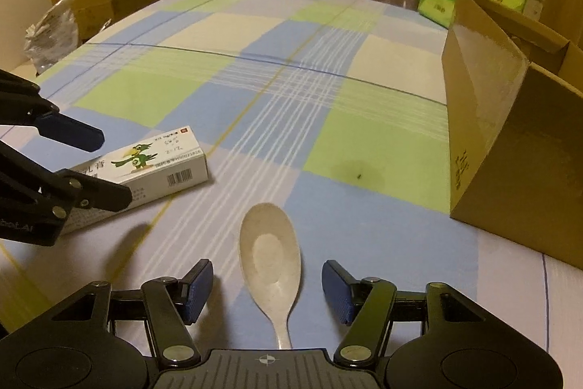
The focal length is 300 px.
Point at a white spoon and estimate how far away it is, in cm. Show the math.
Pixel: (268, 246)
Edges: (244, 279), (301, 272)
Size in pixels = sqrt((301 - 244)^2 + (279 - 272)^2) = 57 px
True size: about 2.9 cm
Depth = focal length * true size / size in pixels = 300 * 2.9 / 57 = 15.3 cm
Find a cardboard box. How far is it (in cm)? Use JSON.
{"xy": [513, 172], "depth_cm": 14.5}
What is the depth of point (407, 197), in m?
0.210
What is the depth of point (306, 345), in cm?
14.4
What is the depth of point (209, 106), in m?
0.288
